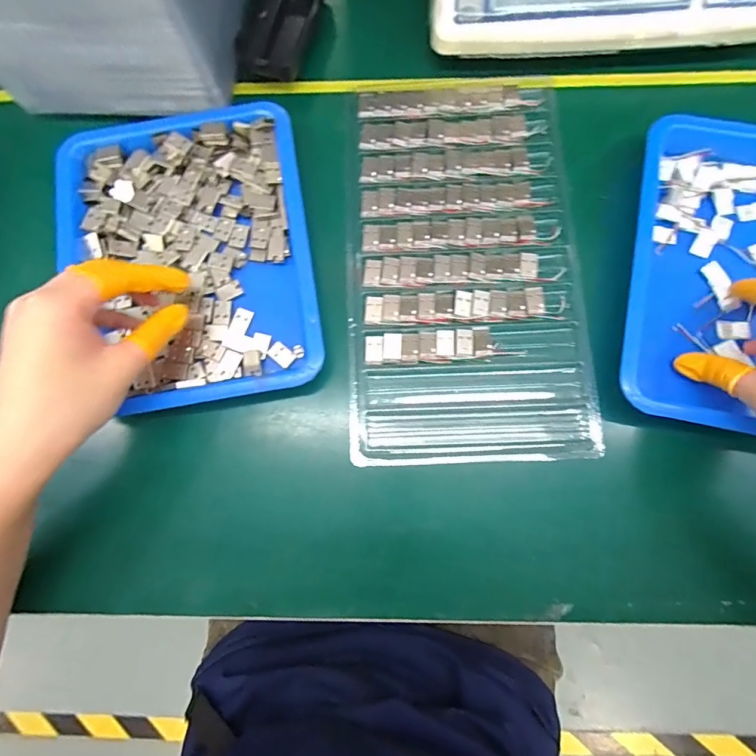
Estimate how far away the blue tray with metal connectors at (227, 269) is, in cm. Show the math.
Edges: (159, 118), (206, 403)
Physical size ~ 20.5 cm
Size in pixels = sqrt((206 - 159)**2 + (403 - 118)**2) = 289 px
Focal length ~ 430 px
Distance = focal length * physical size / size in pixels = 430 * 20.5 / 289 = 30.5 cm
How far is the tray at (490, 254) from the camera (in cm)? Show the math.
Edges: (476, 89), (476, 461)
Physical size ~ 26.7 cm
Size in pixels = 461 - 89 = 372 px
Distance = focal length * physical size / size in pixels = 430 * 26.7 / 372 = 30.9 cm
